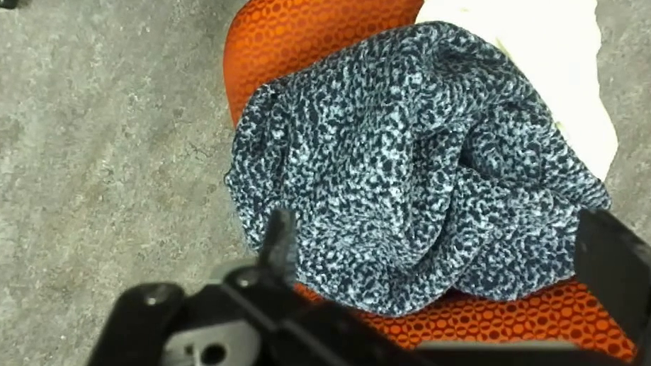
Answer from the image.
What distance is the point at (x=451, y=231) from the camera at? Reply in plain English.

Looking through the camera, the point at (x=451, y=231) is about 576mm away.

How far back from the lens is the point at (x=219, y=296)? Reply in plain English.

The point at (x=219, y=296) lies at roughly 115mm from the camera.

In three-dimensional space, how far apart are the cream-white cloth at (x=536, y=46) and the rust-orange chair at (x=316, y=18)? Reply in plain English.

Measured in 3D, the distance from the cream-white cloth at (x=536, y=46) to the rust-orange chair at (x=316, y=18) is 281mm.

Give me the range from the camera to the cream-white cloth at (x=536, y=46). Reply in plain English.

In this image, the depth of the cream-white cloth at (x=536, y=46) is roughly 622mm.

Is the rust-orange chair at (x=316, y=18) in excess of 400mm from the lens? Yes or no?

Yes

